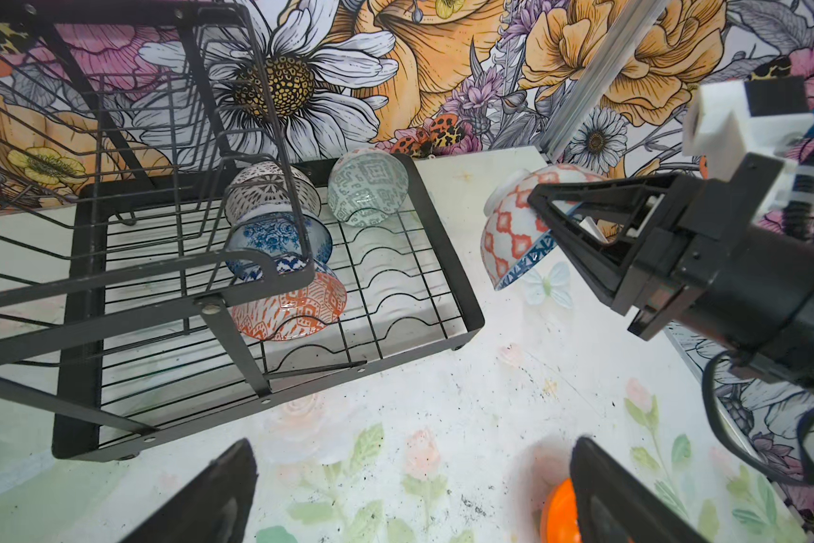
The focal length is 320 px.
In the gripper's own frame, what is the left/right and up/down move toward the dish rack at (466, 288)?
The alignment correction needed for the dish rack at (466, 288) in the gripper's own frame is 71 mm to the right and 111 mm down.

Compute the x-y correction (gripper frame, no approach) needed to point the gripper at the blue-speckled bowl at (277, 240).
Shift 146 mm to the left and 37 mm down.

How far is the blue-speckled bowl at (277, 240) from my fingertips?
Around 311 mm, I'd say.

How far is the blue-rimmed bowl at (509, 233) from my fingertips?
Around 173 mm, I'd say.

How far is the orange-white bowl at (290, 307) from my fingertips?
Around 338 mm, I'd say.

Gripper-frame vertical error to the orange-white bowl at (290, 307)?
In the gripper's own frame, the vertical correction needed to align with the orange-white bowl at (290, 307) is 122 mm down.

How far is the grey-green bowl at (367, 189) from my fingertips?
Around 449 mm, I'd say.

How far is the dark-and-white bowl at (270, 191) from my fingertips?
Around 344 mm, I'd say.

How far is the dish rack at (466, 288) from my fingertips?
Around 330 mm, I'd say.

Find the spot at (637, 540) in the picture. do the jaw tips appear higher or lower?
In the picture, the jaw tips appear higher than the spot at (637, 540).

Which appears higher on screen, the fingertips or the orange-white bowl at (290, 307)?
In the photo, the orange-white bowl at (290, 307) appears higher than the fingertips.

